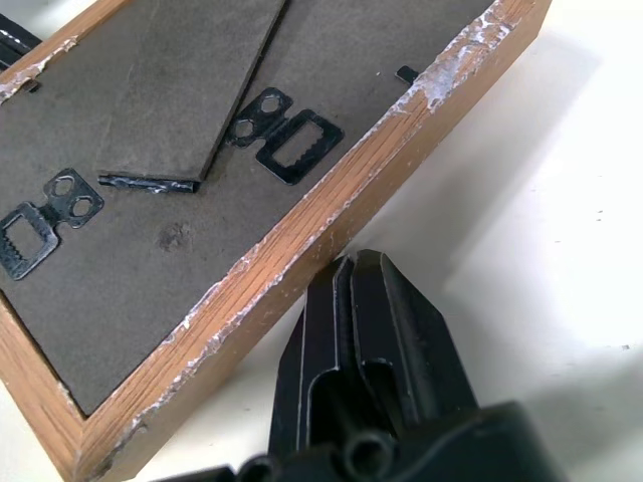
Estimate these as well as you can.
The distance between the camera and the spot at (96, 154) comes out to 109 mm.
The distance from the camera to the spot at (131, 338) is 85 mm.
Measured from the camera, the spot at (609, 61) is 123 mm away.
The distance from the camera to the spot at (468, 79) is 96 mm.
From the camera's viewpoint, the closer of the spot at (388, 380) and the spot at (90, 158) is the spot at (388, 380).
The actual distance between the spot at (609, 61) and the spot at (90, 158) is close to 159 mm.
